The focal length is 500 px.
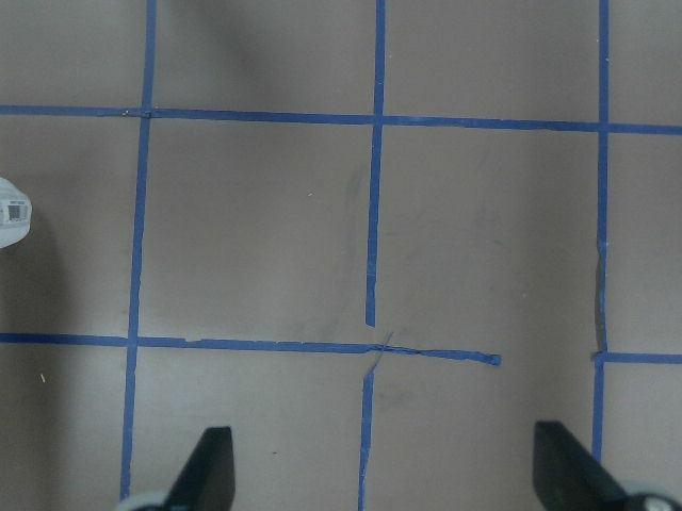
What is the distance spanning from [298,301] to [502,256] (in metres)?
0.215

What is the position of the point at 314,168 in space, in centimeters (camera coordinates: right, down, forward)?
(-2.8, -9.1, 51.3)

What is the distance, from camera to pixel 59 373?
1.668 ft

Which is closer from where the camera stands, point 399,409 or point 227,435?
point 227,435

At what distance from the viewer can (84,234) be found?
0.511 meters

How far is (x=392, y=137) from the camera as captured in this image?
51.3 cm

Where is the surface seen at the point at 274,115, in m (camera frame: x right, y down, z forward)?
(-0.071, -0.147, 0.514)

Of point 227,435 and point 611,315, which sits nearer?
point 227,435

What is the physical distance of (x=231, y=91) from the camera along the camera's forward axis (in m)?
0.514

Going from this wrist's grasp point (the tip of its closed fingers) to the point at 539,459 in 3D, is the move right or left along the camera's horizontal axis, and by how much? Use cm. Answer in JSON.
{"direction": "right", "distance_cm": 4.4}

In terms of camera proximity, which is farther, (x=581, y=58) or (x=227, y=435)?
(x=581, y=58)

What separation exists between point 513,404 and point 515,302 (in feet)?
0.342

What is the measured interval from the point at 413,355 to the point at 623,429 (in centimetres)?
23.0

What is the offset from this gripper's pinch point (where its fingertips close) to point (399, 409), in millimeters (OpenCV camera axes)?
(46, 99, 348)

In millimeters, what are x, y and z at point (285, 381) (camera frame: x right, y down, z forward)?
(-59, 129, 509)

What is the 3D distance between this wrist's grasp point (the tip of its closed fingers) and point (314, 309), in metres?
0.352

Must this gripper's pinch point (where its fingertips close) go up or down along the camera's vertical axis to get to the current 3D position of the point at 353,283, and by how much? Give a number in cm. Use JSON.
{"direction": "up", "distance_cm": 3.0}

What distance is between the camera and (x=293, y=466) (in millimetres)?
508

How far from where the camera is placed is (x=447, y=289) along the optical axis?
0.511 metres

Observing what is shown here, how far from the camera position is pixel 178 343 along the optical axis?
0.509 m

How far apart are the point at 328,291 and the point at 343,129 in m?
0.169

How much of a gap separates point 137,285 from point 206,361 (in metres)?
0.105

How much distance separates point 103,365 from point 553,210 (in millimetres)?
491

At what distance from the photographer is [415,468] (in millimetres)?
508

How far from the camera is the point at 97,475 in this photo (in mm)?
507
